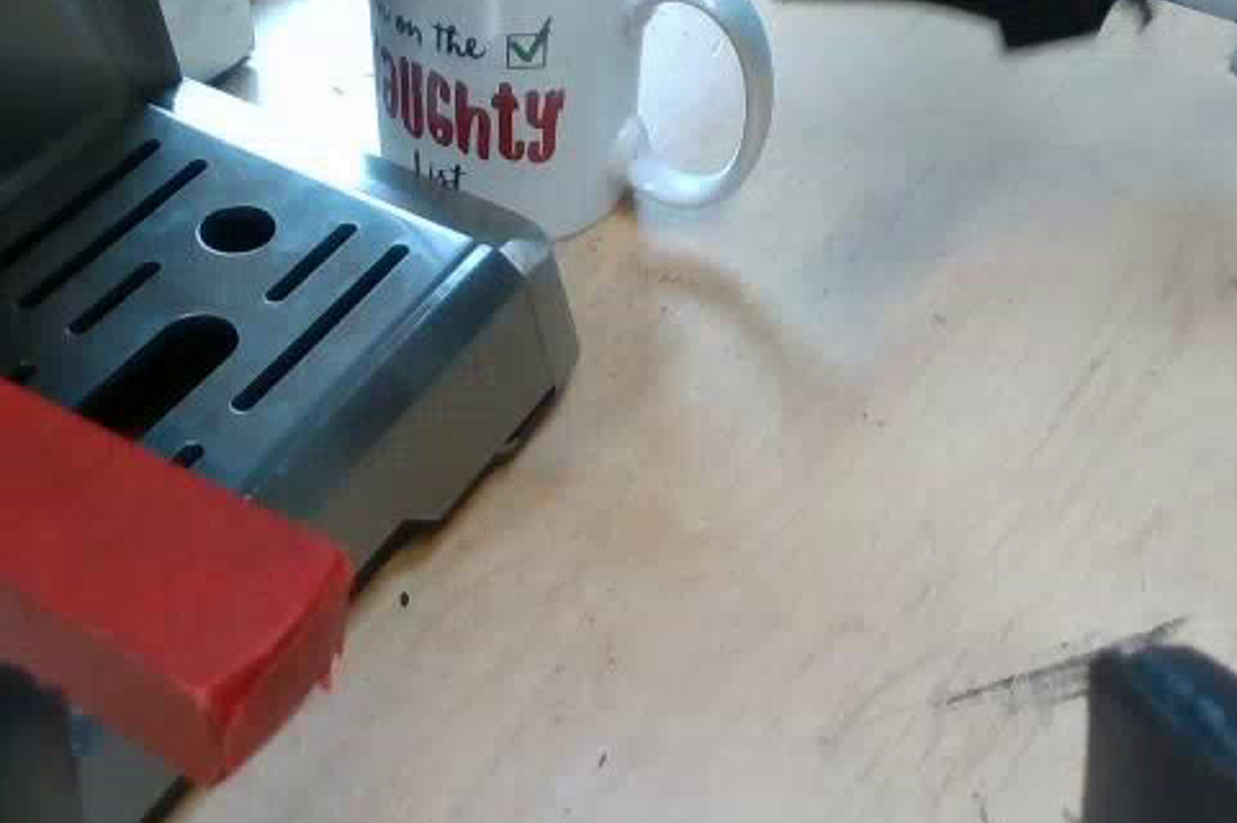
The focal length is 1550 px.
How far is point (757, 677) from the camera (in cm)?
36.9
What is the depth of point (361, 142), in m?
0.51
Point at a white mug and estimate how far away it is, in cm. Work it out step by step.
Pixel: (500, 27)
Opposite edges: (373, 44), (758, 15)
Size in pixels = sqrt((758 - 373)^2 + (44 - 15)^2) = 386 px
Physical size ≈ 10.9 cm
Depth = focal length * physical size / size in pixels = 1550 * 10.9 / 386 = 43.8 cm
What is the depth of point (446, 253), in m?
0.38
